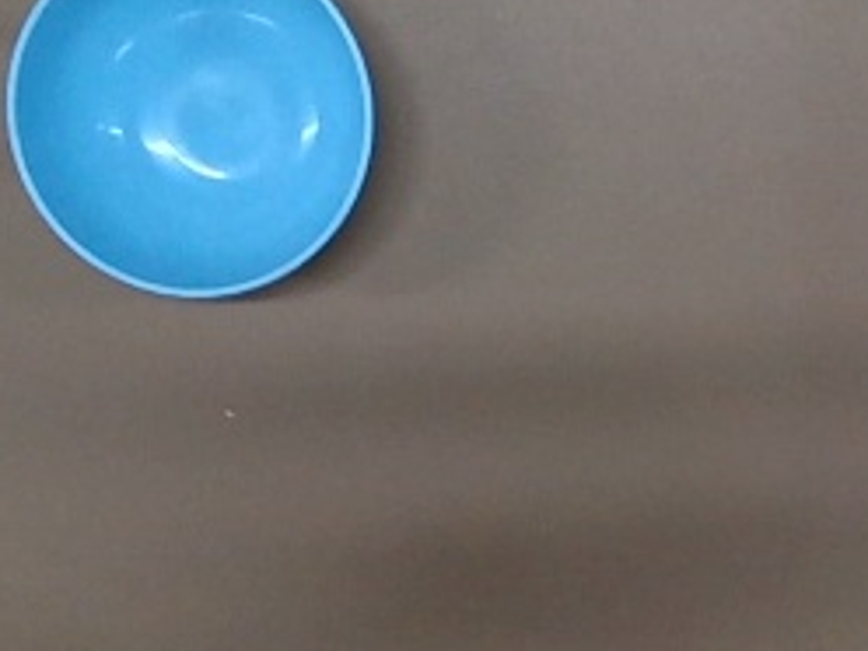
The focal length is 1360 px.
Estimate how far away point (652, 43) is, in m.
0.541
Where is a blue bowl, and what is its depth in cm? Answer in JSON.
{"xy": [187, 89], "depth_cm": 52.8}
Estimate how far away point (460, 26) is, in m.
0.539
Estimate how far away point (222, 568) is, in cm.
57.3
